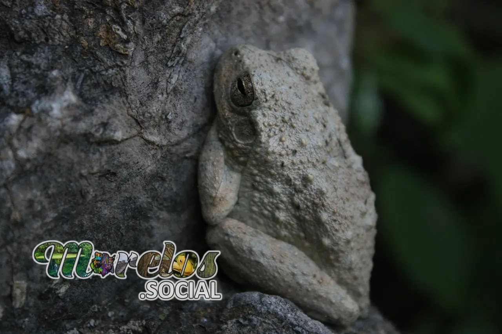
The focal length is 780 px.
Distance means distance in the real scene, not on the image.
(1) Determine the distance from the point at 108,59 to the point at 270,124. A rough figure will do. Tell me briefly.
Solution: Straight line: 1 inch.
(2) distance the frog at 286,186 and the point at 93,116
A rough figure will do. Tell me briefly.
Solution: 1 inch or so.
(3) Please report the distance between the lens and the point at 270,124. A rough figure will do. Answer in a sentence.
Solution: It's 4 inches away.
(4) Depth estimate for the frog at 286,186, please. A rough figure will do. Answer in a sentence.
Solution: It's 4 inches away.
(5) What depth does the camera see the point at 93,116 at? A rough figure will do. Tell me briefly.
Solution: Around 4 inches.
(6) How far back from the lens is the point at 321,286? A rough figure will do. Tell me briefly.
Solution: Looks like 4 inches.
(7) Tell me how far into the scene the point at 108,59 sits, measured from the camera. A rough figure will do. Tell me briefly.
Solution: Close to 4 inches.
